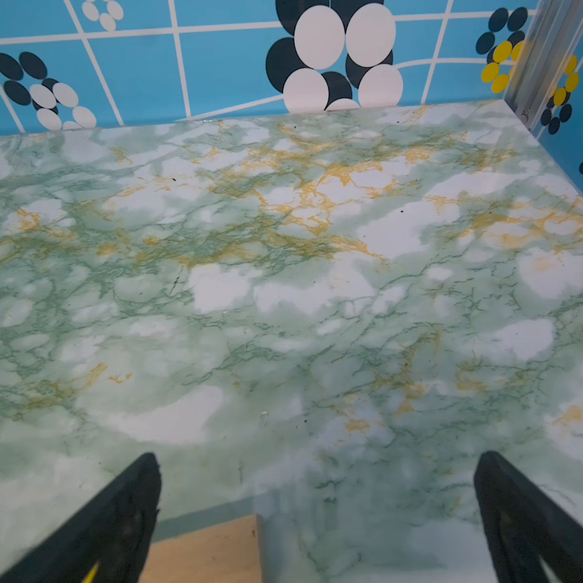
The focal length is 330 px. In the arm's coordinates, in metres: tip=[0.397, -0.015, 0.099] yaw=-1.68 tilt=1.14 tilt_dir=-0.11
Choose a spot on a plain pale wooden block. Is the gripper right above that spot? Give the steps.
Plain pale wooden block: at (212, 555)
Going straight down, the gripper lands at: (312, 509)
Error right in the image ≈ -0.043 m
Error up in the image ≈ -0.017 m
Image right, in the arm's axes = (cos(yaw), sin(yaw)) = (cos(-1.68), sin(-1.68)) = (-0.109, -0.994)
Image up, in the arm's axes = (-sin(yaw), cos(yaw)) = (0.994, -0.109)
Move = error right × image right + error up × image up = -0.043 × (-0.109, -0.994) + (-0.017) × (0.994, -0.109) = (-0.012, 0.045) m
Target = tip + move = (0.397, -0.015) + (-0.012, 0.045) = (0.385, 0.030) m
Length of the move = √((-0.012)² + 0.045²) = 0.047 m
Lined up (within 0.02 m)? 0.047 ≥ 0.02, so no
